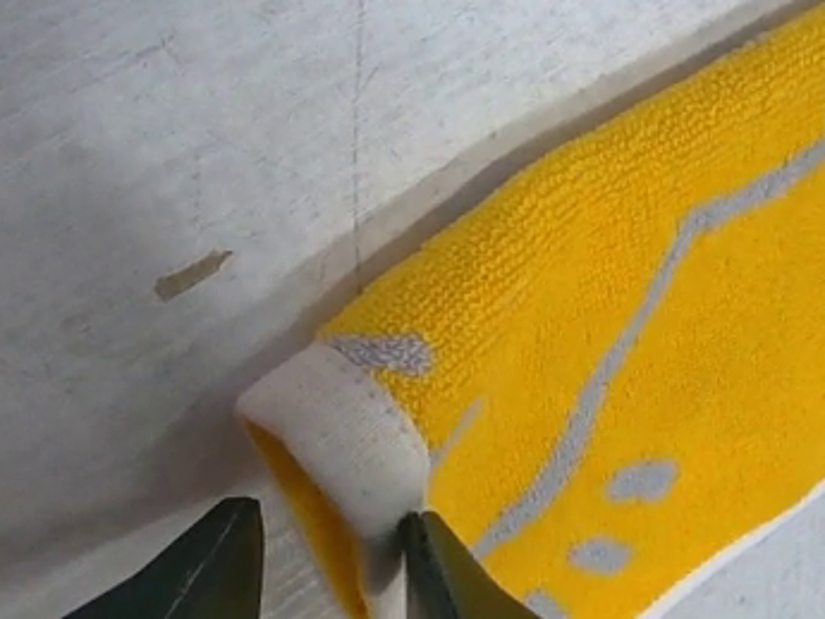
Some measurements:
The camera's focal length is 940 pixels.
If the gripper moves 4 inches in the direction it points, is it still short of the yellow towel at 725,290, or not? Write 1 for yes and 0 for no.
0
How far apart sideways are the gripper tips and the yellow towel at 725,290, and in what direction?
My estimate is 0.076 meters to the right.
